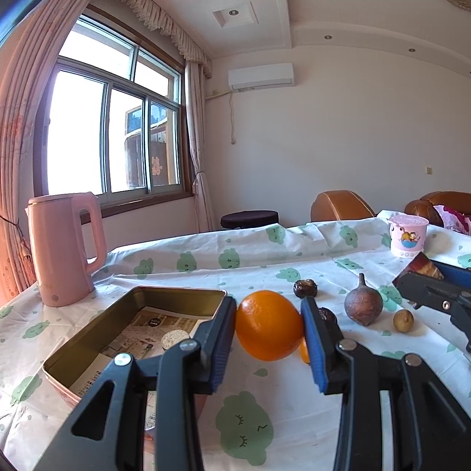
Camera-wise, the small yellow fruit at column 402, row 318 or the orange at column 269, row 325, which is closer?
The orange.
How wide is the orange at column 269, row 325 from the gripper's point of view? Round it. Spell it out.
Three centimetres.
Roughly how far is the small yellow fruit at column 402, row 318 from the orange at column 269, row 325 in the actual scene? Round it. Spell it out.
Twenty centimetres.
